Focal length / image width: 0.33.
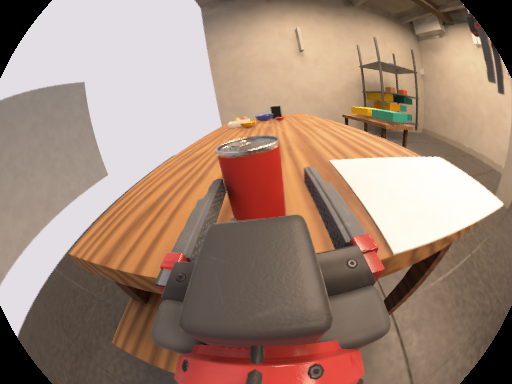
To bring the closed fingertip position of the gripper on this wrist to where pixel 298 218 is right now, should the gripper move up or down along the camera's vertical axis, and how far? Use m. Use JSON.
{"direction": "down", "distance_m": 0.020}

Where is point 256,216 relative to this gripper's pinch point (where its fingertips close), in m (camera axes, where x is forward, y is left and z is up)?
(-0.007, 0.007, -0.035)

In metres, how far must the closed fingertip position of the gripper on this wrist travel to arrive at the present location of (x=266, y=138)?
0.046

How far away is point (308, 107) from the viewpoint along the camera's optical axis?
3.956 meters

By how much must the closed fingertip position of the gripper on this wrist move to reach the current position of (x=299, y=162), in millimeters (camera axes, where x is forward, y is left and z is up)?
(251, -104, 64)

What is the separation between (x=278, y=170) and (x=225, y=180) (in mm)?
50

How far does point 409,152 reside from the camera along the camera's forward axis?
38.9 cm

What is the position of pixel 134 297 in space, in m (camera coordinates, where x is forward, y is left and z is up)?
(0.330, 0.351, -0.305)

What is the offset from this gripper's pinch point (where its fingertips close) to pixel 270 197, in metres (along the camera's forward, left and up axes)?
(-0.013, -0.005, -0.017)

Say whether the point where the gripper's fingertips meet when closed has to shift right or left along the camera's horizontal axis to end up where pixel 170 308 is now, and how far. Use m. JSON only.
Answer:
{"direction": "left", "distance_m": 0.039}

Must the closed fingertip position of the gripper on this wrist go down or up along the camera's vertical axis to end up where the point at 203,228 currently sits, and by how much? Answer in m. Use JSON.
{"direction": "down", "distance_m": 0.036}

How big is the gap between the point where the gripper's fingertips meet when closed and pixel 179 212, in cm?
20.6

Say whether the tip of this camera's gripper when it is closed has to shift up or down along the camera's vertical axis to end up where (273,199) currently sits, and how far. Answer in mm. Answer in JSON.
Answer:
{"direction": "down", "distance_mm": 19}

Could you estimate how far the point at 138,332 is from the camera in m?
0.254

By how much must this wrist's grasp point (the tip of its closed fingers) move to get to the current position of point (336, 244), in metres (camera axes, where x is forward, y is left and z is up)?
(-0.081, -0.039, -0.042)

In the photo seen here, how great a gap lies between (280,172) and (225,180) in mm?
52

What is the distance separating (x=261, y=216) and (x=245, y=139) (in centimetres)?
8.7

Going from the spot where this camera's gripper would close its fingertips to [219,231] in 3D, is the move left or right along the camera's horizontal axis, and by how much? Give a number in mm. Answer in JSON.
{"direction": "left", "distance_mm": 19}

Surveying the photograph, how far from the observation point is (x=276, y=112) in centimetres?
158.4

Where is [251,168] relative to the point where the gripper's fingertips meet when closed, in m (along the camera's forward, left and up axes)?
(-0.031, 0.012, 0.007)
